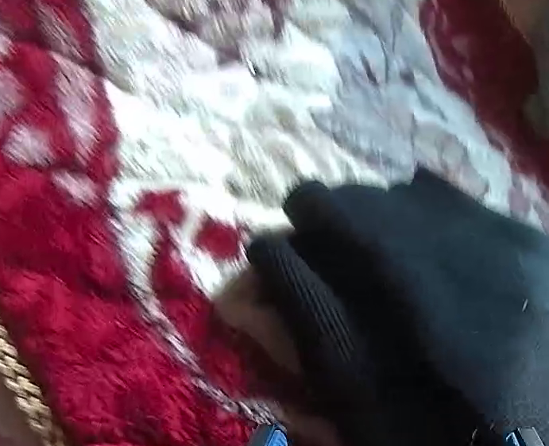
point (34, 394) range from camera: 13.9cm
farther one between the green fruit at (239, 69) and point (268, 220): Can't see any green fruit
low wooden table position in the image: Can't see any low wooden table
